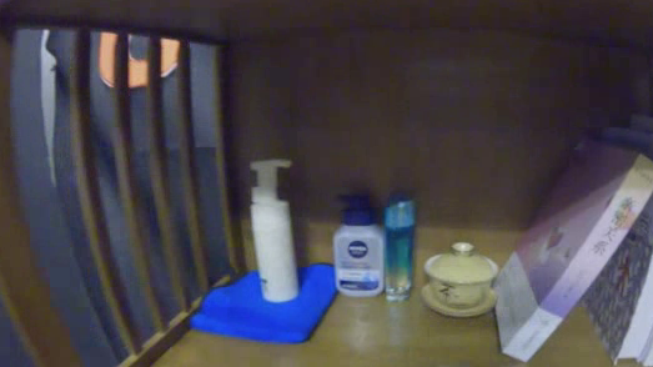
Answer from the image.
the spot at pixel x=433, y=227 depth (from camera)	461 mm
farther of the spot at pixel x=532, y=348 and the spot at pixel x=49, y=171	the spot at pixel x=49, y=171
the spot at pixel x=451, y=232 range from camera	456 mm
distance between the spot at pixel x=451, y=232 and the spot at pixel x=395, y=78	218 mm
the spot at pixel x=261, y=100 camera range	484 mm
